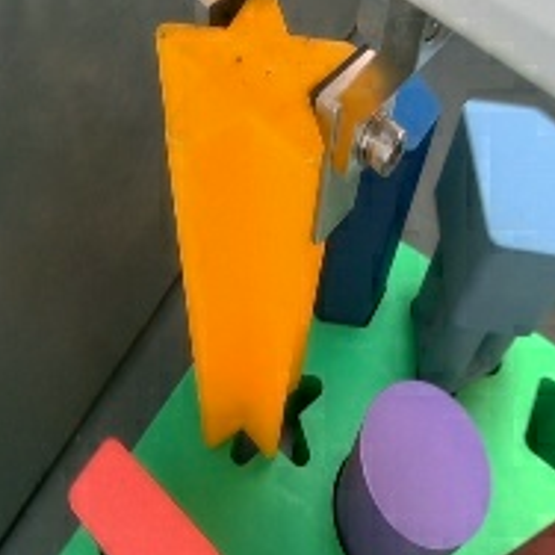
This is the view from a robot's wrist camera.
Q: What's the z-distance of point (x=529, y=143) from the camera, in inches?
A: It's 7.6 inches away.
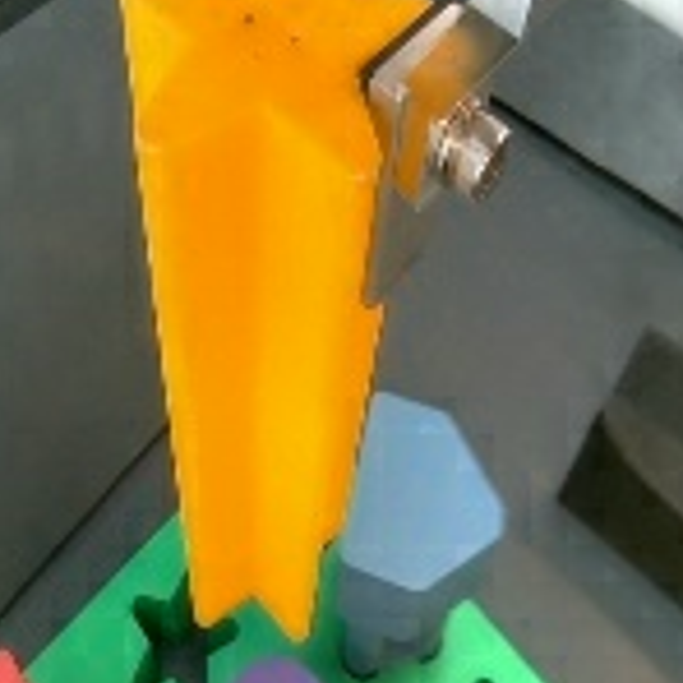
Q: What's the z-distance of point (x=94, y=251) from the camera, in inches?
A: It's 17.0 inches away.
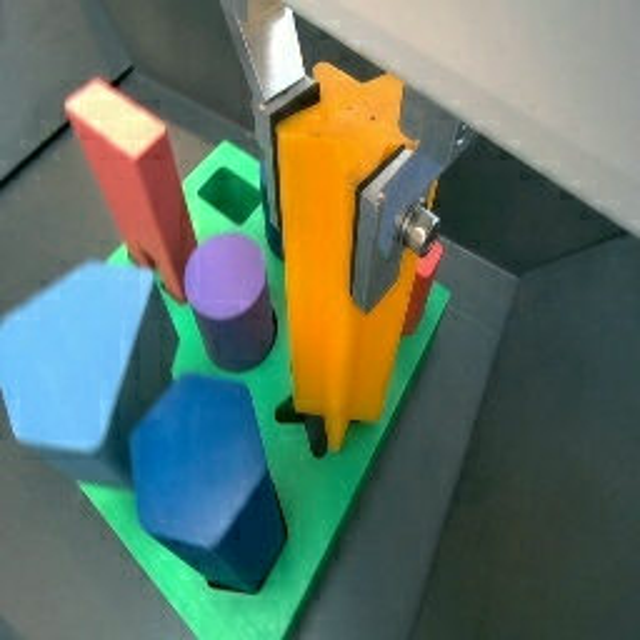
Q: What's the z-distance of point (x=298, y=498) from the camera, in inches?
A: It's 9.0 inches away.
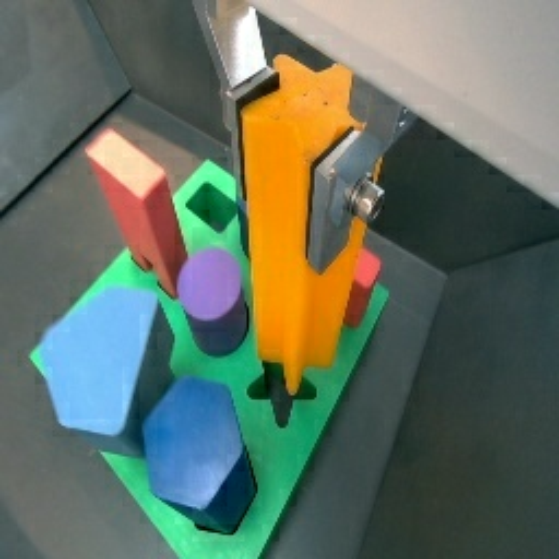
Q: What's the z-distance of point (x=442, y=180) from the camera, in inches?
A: It's 13.0 inches away.
